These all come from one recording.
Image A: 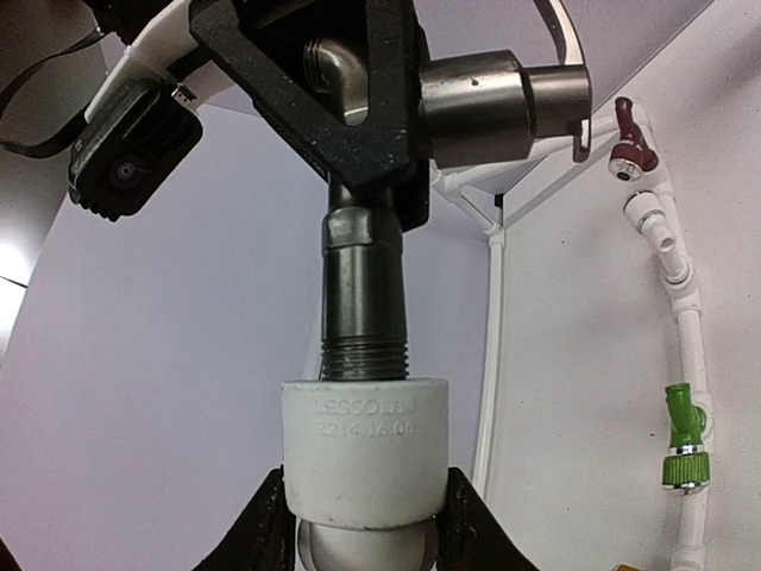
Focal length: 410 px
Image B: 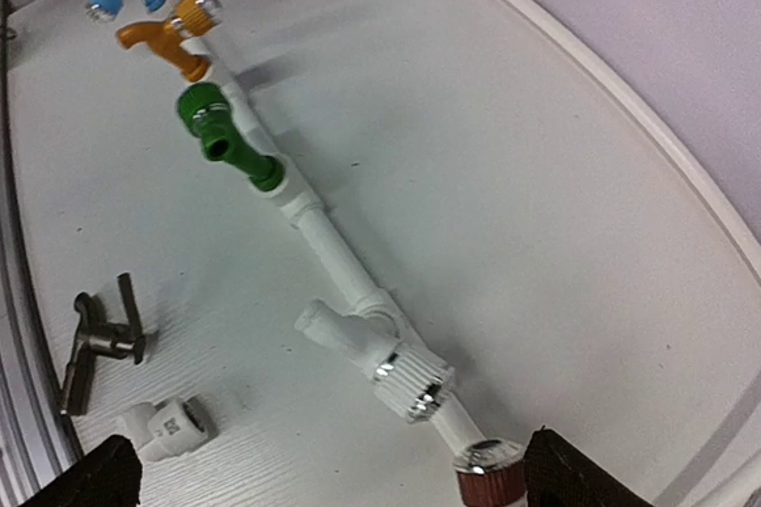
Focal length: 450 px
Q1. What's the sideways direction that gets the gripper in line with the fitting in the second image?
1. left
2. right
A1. 1.

